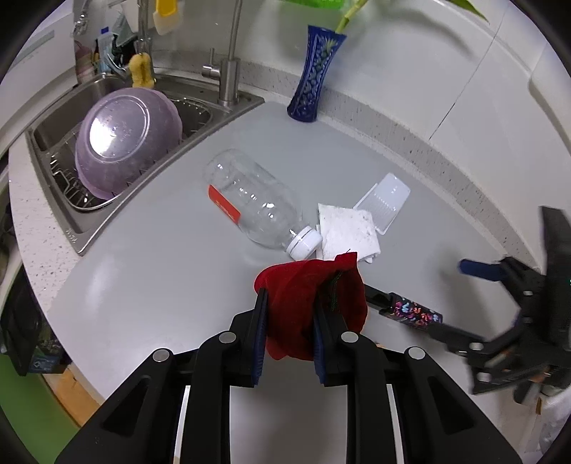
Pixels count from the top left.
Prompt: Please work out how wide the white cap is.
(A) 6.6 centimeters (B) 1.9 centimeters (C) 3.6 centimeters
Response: (B) 1.9 centimeters

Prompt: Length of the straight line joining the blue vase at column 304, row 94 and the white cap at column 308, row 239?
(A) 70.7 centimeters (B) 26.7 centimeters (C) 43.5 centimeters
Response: (B) 26.7 centimeters

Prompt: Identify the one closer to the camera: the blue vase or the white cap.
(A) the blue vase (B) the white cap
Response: (B) the white cap

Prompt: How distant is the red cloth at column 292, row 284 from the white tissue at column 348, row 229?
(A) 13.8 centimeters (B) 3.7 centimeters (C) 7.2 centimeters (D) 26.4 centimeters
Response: (A) 13.8 centimeters

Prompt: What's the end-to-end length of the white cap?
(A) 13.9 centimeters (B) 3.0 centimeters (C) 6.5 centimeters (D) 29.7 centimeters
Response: (B) 3.0 centimeters

